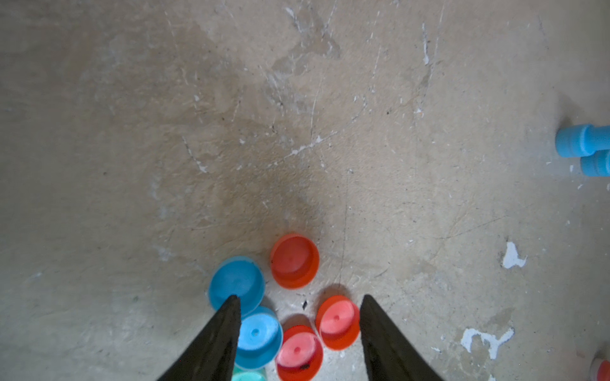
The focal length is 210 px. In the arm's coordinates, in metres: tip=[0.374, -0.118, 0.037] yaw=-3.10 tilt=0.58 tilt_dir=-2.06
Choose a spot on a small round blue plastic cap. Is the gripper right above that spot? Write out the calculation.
Small round blue plastic cap: pixel (238, 278)
Going straight down, the gripper lands at: (291, 290)
Offset right in the picture ≈ -0.027 m
Offset up in the picture ≈ 0.009 m
Picture right, in the arm's axes = (cos(yaw), sin(yaw)) = (cos(-3.10), sin(-3.10)) = (-0.999, -0.042)
Picture up, in the arm's axes = (-sin(yaw), cos(yaw)) = (0.042, -0.999)
Move = offset right × picture right + offset up × picture up = -0.027 × (-0.999, -0.042) + 0.009 × (0.042, -0.999) = (0.027, -0.008) m
New position = tip + move = (0.374, -0.118) + (0.027, -0.008) = (0.401, -0.126) m
Length of the move = √(0.027² + (-0.008)²) = 0.028 m
Lined up (within 0.02 m)? 0.028 ≥ 0.02, so no
